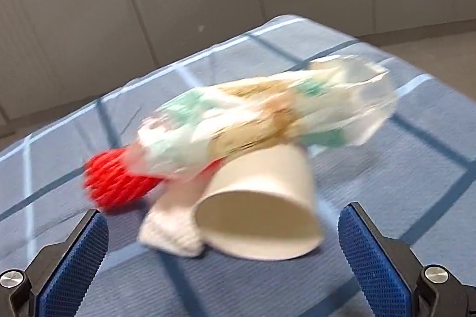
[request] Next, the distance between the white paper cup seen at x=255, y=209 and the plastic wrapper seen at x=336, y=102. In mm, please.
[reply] Approximately 72 millimeters.
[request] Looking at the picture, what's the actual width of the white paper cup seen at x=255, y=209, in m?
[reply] Approximately 0.066 meters.
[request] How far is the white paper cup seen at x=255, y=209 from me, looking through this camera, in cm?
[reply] Approximately 16.9 centimeters.
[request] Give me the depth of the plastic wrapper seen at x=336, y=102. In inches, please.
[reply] Approximately 6.9 inches.
